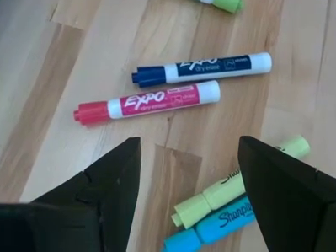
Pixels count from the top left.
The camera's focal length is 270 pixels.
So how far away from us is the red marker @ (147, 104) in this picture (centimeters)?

22.2 cm

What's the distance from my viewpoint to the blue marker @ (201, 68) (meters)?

0.232 m

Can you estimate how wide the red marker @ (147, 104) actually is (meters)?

0.017 m

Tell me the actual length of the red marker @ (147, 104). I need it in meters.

0.122 m

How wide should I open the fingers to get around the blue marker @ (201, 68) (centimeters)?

1.7 cm

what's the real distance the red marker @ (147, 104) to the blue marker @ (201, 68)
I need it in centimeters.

5.5 cm

